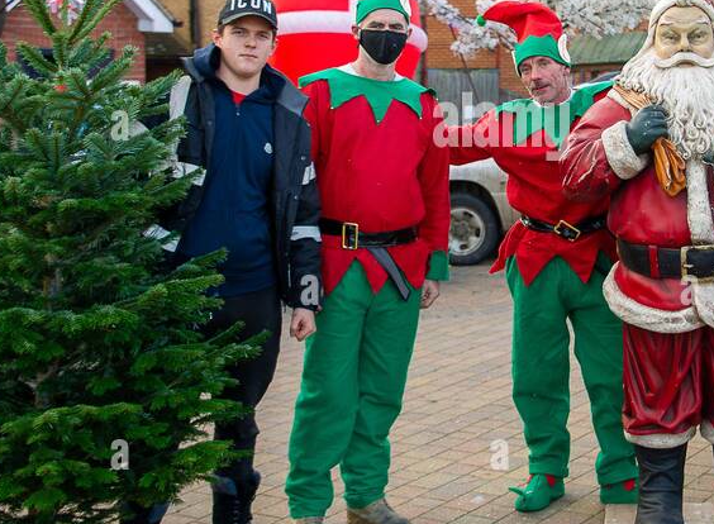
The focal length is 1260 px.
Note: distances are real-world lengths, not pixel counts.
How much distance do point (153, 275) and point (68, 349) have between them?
0.45 meters

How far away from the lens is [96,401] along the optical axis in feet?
12.8

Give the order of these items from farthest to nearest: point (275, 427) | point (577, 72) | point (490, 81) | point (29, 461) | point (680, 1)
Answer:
point (490, 81) → point (577, 72) → point (275, 427) → point (680, 1) → point (29, 461)

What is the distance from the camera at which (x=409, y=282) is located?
5.18 metres

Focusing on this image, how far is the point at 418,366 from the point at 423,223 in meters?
3.37

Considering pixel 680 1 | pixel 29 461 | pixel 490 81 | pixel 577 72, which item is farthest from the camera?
pixel 490 81

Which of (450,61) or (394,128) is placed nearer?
(394,128)

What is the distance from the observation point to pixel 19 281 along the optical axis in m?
3.78

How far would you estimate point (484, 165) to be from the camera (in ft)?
39.1

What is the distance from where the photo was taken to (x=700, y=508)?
5.23 meters

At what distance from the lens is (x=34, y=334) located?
12.2ft

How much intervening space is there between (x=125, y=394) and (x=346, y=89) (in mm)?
1736

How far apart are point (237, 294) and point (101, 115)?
0.95 m

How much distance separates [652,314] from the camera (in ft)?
15.1

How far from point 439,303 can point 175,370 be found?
715 cm

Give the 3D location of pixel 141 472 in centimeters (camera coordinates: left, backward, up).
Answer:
(64, -397, -63)

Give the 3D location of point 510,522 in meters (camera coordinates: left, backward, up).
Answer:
(-0.65, -5.35, -1.09)

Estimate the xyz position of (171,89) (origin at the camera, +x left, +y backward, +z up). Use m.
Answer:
(0.65, -4.52, 0.61)

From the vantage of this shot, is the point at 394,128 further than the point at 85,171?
Yes

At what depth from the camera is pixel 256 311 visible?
4.69 metres

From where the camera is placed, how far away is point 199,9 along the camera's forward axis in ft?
73.6

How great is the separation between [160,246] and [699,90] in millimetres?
2030

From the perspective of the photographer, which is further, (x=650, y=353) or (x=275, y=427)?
(x=275, y=427)
